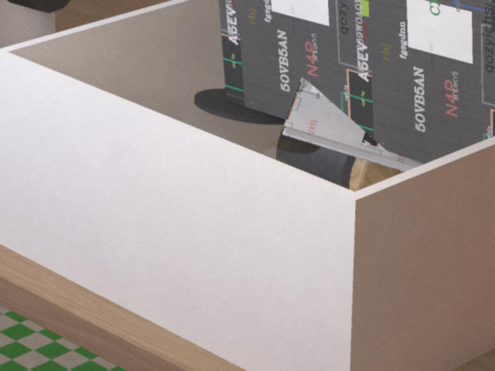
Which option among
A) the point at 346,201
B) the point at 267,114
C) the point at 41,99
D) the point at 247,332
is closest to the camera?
the point at 346,201

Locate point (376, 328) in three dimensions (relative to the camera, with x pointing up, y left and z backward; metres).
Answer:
(-0.099, -0.089, -1.337)

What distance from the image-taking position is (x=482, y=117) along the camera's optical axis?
1455mm

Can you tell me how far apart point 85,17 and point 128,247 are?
72.0cm

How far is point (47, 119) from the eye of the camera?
151.0cm

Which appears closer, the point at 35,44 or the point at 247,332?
the point at 247,332

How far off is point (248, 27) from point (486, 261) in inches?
12.38

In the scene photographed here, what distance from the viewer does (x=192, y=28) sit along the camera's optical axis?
1.681 metres

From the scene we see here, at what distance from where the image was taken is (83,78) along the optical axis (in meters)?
1.608

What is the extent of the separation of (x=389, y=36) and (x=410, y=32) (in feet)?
0.072

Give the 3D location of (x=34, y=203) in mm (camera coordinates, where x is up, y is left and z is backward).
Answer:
(-15, 172, -1556)

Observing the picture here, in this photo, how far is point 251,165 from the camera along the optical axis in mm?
1346

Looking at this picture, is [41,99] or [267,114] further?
[267,114]

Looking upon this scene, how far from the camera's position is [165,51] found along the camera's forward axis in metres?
1.665

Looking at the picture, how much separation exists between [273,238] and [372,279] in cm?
8.0

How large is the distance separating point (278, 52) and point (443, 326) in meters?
0.304

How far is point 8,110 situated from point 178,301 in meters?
0.225

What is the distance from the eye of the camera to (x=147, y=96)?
1.666 metres

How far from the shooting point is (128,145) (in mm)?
1443

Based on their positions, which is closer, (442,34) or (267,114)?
(442,34)

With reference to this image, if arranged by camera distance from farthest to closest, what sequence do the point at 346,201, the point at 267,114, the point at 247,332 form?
1. the point at 267,114
2. the point at 247,332
3. the point at 346,201

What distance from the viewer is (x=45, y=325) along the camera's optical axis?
1532mm

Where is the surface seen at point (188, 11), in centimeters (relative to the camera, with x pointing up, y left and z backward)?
(15.0, 5.1, -167.1)
